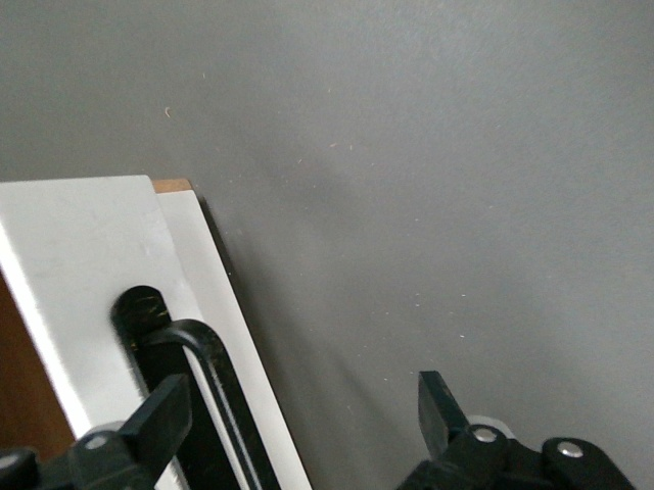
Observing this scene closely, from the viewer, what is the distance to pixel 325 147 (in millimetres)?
299

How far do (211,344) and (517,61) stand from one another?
0.246 meters

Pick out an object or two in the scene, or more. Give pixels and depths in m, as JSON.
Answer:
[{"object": "handle", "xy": [221, 393], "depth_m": 0.169}]

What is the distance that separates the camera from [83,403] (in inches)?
6.04

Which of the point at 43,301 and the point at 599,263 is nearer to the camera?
the point at 43,301

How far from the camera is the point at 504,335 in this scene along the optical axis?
287 millimetres

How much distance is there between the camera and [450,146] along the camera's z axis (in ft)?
0.891

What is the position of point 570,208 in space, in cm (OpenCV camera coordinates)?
(15.7, -2.7, 25.7)

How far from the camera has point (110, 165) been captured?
1.193 ft

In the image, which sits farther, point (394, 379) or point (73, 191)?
point (394, 379)

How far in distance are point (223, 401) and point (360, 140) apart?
201 millimetres

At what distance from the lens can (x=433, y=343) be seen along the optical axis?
30.5 centimetres

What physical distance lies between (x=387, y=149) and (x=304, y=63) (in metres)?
0.089

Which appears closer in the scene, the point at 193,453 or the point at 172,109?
the point at 193,453

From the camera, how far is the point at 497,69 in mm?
253

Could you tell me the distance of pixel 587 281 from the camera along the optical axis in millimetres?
263

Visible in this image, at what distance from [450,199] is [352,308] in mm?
114

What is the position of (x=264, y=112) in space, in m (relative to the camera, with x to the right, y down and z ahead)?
(-0.051, -0.107, 0.308)
